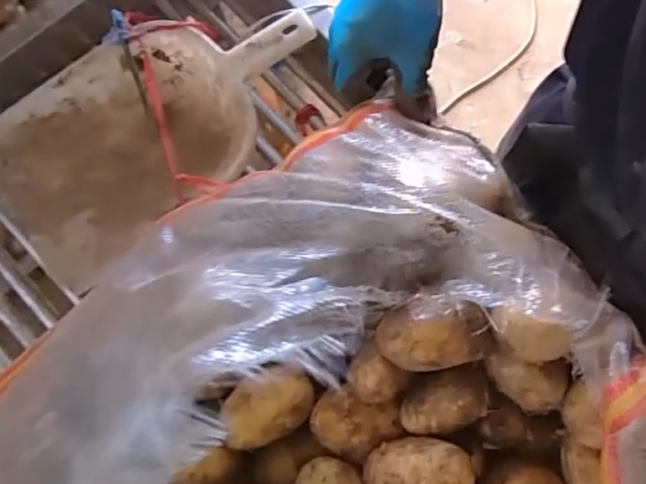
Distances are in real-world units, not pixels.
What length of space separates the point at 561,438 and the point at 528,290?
0.465ft

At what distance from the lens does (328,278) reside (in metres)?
0.392

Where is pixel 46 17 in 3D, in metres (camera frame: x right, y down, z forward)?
(-0.266, -0.220, 0.554)

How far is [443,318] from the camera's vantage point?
1.175ft

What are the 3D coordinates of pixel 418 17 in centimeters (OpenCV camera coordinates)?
(7.3, -17.0, 39.9)

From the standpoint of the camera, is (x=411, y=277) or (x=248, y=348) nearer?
(x=248, y=348)

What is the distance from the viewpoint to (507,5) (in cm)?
162.1

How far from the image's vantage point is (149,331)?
0.388 m

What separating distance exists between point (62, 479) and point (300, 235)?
236mm

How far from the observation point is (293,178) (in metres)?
0.425

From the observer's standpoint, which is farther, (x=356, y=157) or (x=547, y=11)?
(x=547, y=11)

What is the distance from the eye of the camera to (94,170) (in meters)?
0.562

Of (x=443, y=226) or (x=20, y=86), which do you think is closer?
(x=443, y=226)

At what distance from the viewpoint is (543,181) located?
42.9 centimetres

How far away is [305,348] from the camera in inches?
13.15

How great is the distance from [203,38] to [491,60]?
4.150 ft

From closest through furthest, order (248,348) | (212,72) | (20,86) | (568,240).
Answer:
(248,348) → (568,240) → (212,72) → (20,86)

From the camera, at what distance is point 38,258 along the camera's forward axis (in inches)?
21.33

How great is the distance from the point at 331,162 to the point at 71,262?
0.283 m

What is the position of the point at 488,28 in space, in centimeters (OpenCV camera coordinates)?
(50.6, -65.2, 158.6)

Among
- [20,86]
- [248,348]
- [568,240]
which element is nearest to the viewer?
[248,348]

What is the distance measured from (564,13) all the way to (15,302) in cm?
170.9

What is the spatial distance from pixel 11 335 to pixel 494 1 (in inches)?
62.75
